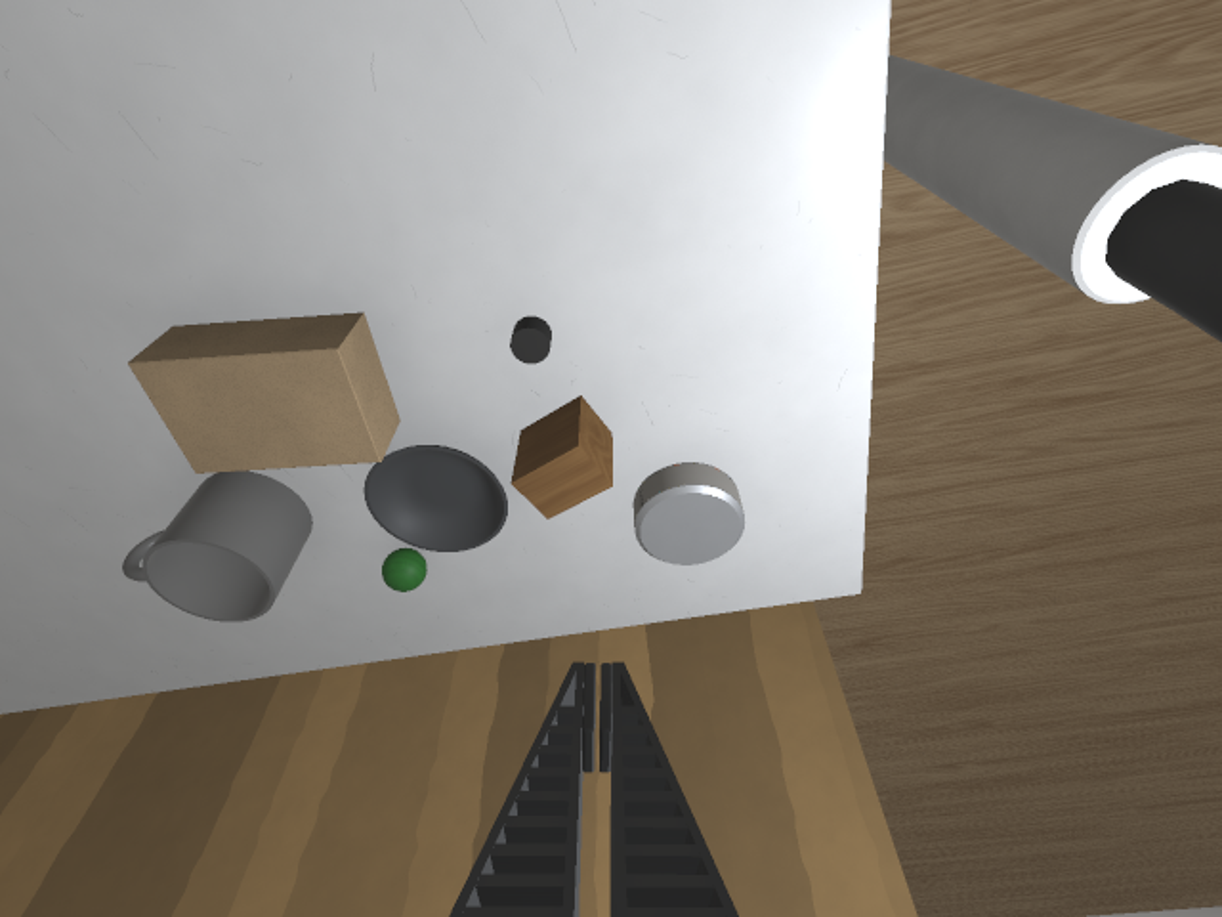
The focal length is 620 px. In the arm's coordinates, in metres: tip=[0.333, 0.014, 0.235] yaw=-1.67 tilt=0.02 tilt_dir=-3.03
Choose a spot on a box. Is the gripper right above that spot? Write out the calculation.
Box: at (272, 392)
Where the gripper would land: (602, 229)
Gap right in the picture ≈ -0.200 m
Gap up in the picture ≈ -0.086 m
Picture right, in the arm's axes = (cos(yaw), sin(yaw)) = (cos(-1.67), sin(-1.67)) = (-0.099, -0.995)
Picture up, in the arm's axes = (-sin(yaw), cos(yaw)) = (0.995, -0.099)
Move = gap right * picture right + gap up * picture up = -0.200 * (-0.099, -0.995) + (-0.086) * (0.995, -0.099) = (-0.066, 0.208) m
New position = tip + move = (0.333, 0.014) + (-0.066, 0.208) = (0.267, 0.222) m
Distance to move = sqrt((-0.066)^2 + 0.208^2) = 0.218 m
Lined up (within 0.02 m)? 0.218 >= 0.02, so no
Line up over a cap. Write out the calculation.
Cap: at (531, 341)
Where the gripper would land: (602, 229)
Gap right in the picture ≈ -0.044 m
Gap up in the picture ≈ -0.066 m
Picture right, in the arm's axes = (cos(yaw), sin(yaw)) = (cos(-1.67), sin(-1.67)) = (-0.099, -0.995)
Picture up, in the arm's axes = (-sin(yaw), cos(yaw)) = (0.995, -0.099)
Move = gap right * picture right + gap up * picture up = -0.044 * (-0.099, -0.995) + (-0.066) * (0.995, -0.099) = (-0.061, 0.050) m
New position = tip + move = (0.333, 0.014) + (-0.061, 0.050) = (0.272, 0.064) m
Distance to move = sqrt((-0.061)^2 + 0.050^2) = 0.079 m
Lined up already (within 0.02 m)? 0.079 >= 0.02, so no
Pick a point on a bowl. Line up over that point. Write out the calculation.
Bowl: at (436, 499)
Where the gripper would land: (602, 229)
Gap right in the picture ≈ -0.129 m
Gap up in the picture ≈ -0.214 m
Picture right, in the arm's axes = (cos(yaw), sin(yaw)) = (cos(-1.67), sin(-1.67)) = (-0.099, -0.995)
Picture up, in the arm's axes = (-sin(yaw), cos(yaw)) = (0.995, -0.099)
Move = gap right * picture right + gap up * picture up = -0.129 * (-0.099, -0.995) + (-0.214) * (0.995, -0.099) = (-0.200, 0.150) m
New position = tip + move = (0.333, 0.014) + (-0.200, 0.150) = (0.133, 0.164) m
Distance to move = sqrt((-0.200)^2 + 0.150^2) = 0.250 m
Lined up already (within 0.02 m)? 0.250 >= 0.02, so no
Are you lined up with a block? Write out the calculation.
Block: at (564, 459)
Where the gripper would land: (602, 229)
Gap right in the picture ≈ -0.023 m
Gap up in the picture ≈ -0.127 m
Picture right, in the arm's axes = (cos(yaw), sin(yaw)) = (cos(-1.67), sin(-1.67)) = (-0.099, -0.995)
Picture up, in the arm's axes = (-sin(yaw), cos(yaw)) = (0.995, -0.099)
Move = gap right * picture right + gap up * picture up = -0.023 * (-0.099, -0.995) + (-0.127) * (0.995, -0.099) = (-0.124, 0.035) m
New position = tip + move = (0.333, 0.014) + (-0.124, 0.035) = (0.209, 0.049) m
Distance to move = sqrt((-0.124)^2 + 0.035^2) = 0.129 m
Lined up (within 0.02 m)? 0.129 >= 0.02, so no
